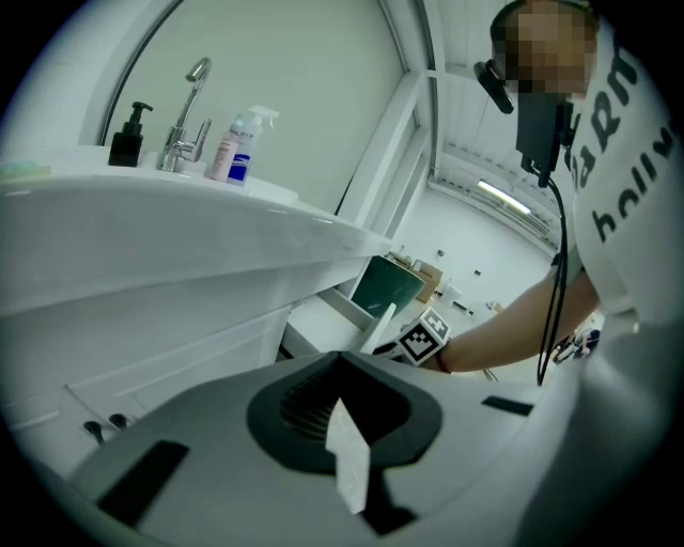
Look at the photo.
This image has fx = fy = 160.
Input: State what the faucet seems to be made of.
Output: Shiny metal
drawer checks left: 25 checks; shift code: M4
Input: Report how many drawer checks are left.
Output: 25 checks
Input: I need to know: is pixel <449, 221> nearer the camera than pixel <434, 146> is? (Y/N)
Output: N
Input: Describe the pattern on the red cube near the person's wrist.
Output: The cube near the wrist is not red; it has black and white square marker patterns.
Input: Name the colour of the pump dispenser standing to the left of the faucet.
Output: Black
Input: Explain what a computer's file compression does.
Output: It encodes data more compactly so that files take up less storage space.
Input: Compute the depth of the spray bottle at pixel <242, 143> in camera coordinates. Answer in metres. Roughly is fine.
Output: 0.32 m
